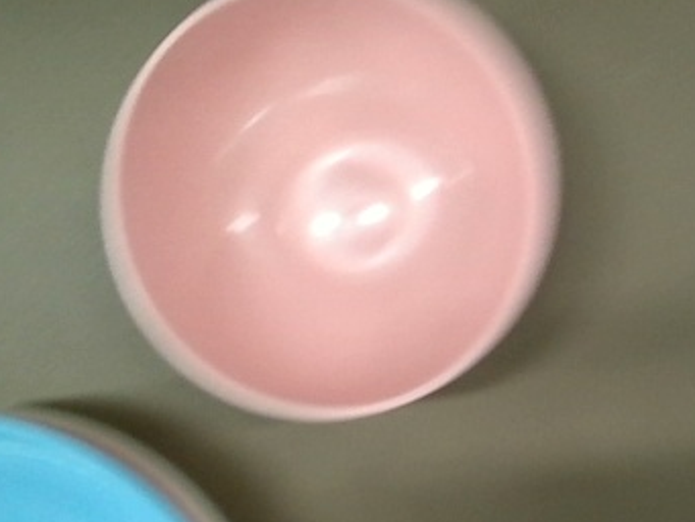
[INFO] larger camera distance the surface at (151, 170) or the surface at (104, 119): the surface at (104, 119)
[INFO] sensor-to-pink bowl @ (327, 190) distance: 288mm
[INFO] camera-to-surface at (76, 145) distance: 318mm
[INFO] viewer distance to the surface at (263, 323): 280mm
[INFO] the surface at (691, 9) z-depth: 275mm
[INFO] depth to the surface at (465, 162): 269mm
